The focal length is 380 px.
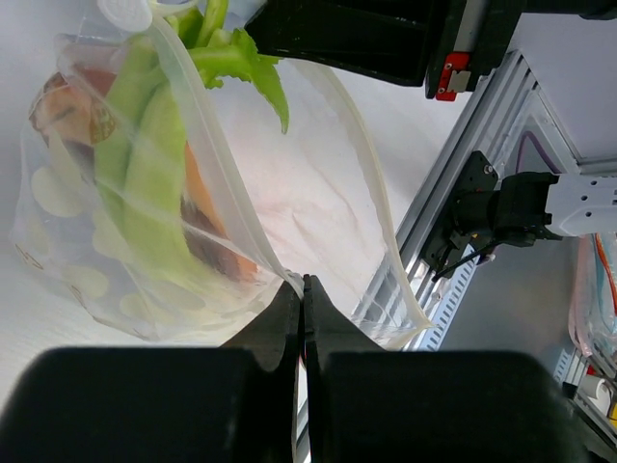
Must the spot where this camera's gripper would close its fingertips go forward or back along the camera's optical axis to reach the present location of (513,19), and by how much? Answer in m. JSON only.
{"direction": "back", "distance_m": 0.032}

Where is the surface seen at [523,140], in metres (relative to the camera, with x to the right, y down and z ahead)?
(0.370, -0.165, 0.647)

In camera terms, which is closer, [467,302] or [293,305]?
[293,305]

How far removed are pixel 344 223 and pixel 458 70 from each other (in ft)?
1.083

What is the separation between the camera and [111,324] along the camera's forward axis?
1.077 ft

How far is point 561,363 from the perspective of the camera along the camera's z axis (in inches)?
29.11

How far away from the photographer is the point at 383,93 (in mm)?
489

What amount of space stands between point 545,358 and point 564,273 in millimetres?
170

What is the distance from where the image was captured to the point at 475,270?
59.2 cm

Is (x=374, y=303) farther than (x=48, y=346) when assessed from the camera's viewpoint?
Yes

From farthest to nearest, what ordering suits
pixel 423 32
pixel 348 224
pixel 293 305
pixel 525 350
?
pixel 525 350
pixel 348 224
pixel 423 32
pixel 293 305

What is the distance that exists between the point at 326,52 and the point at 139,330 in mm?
278

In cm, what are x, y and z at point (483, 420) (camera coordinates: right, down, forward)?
(1.4, 1.5, 3.0)

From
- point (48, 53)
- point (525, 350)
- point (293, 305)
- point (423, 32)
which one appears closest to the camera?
point (293, 305)

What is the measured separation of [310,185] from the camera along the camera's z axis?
434 mm

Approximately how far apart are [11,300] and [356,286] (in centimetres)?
34.8

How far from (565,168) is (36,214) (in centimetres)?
83.9

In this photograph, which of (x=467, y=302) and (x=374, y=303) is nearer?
(x=374, y=303)

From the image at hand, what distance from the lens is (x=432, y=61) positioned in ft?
0.456

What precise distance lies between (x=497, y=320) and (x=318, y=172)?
0.421m

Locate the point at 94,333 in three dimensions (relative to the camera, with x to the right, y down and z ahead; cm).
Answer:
(-19.0, 8.7, 32.9)

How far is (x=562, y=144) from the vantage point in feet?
2.330

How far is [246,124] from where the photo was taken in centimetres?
39.3

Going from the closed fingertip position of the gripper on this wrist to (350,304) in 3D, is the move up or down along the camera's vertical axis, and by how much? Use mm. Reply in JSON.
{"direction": "down", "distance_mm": 68}

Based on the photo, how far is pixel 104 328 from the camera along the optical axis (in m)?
0.331

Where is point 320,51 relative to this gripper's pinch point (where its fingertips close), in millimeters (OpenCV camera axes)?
(6, -98, 11)

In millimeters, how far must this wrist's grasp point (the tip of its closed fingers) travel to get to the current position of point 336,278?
316
